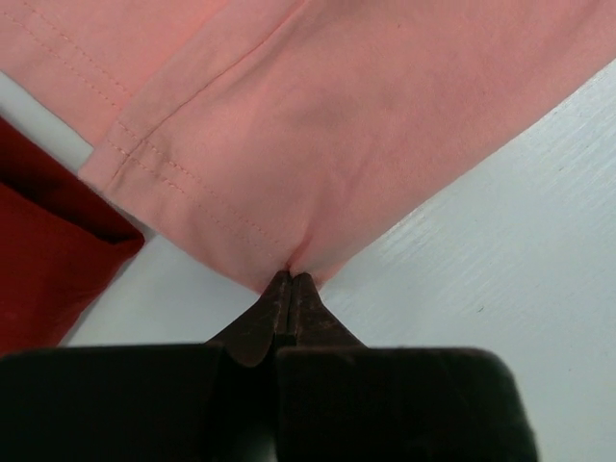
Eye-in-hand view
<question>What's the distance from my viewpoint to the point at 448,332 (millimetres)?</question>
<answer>160 mm</answer>
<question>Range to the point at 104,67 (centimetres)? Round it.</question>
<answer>13 cm</answer>
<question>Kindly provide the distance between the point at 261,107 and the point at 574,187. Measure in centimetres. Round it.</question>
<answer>12 cm</answer>
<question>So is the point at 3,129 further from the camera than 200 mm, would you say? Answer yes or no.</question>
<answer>No</answer>
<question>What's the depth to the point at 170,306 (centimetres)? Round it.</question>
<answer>16 cm</answer>
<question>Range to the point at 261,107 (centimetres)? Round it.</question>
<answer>13 cm</answer>
